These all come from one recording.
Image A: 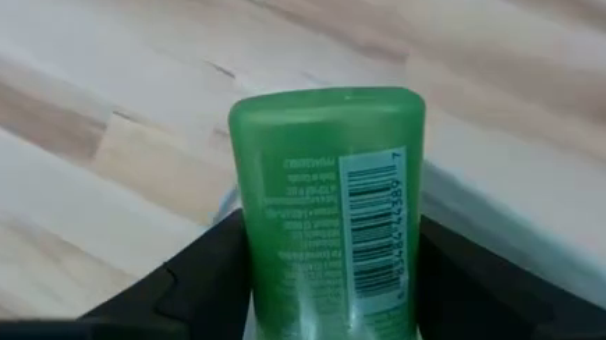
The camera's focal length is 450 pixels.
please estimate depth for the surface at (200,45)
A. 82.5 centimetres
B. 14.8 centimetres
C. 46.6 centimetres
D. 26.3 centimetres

D

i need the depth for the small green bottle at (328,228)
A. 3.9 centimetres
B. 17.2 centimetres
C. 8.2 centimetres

C

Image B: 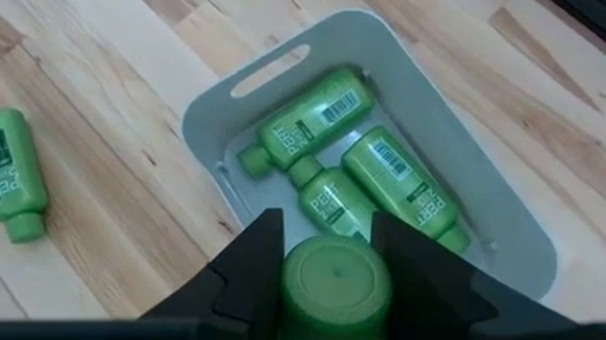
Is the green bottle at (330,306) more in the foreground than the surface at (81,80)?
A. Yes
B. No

A

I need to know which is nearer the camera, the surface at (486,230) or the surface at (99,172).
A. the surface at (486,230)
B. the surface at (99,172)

A

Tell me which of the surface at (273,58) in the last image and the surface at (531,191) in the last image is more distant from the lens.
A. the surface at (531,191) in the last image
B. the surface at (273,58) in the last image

A

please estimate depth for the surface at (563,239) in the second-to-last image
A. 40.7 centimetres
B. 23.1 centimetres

B

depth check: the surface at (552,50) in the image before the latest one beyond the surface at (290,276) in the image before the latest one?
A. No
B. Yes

B

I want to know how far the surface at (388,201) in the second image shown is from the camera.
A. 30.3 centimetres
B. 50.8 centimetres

A

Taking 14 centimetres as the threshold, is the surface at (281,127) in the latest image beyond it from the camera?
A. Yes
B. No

A

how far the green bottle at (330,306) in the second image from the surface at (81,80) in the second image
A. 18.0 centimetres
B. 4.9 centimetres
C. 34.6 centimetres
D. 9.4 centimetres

C

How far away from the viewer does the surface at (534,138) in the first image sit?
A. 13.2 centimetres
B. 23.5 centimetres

B

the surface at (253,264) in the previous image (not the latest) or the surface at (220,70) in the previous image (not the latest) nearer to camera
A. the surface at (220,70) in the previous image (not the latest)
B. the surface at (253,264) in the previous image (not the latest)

B

